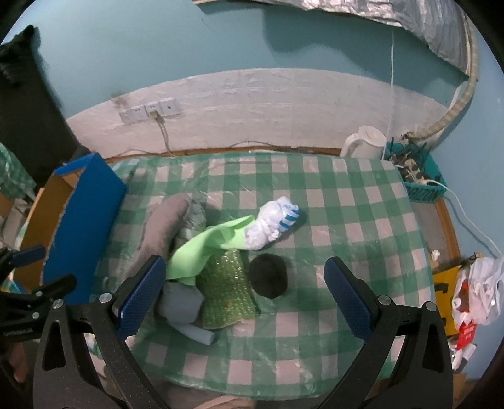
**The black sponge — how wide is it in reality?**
A grasp on the black sponge requires a jaw opening of about 49 mm.

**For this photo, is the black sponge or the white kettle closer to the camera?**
From the camera's viewpoint, the closer of the black sponge and the white kettle is the black sponge.

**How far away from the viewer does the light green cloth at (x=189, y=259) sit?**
As far as I can tell, the light green cloth at (x=189, y=259) is 236 mm from the camera.

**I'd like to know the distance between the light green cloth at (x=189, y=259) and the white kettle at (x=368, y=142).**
Taking depth into account, the light green cloth at (x=189, y=259) and the white kettle at (x=368, y=142) are 658 mm apart.

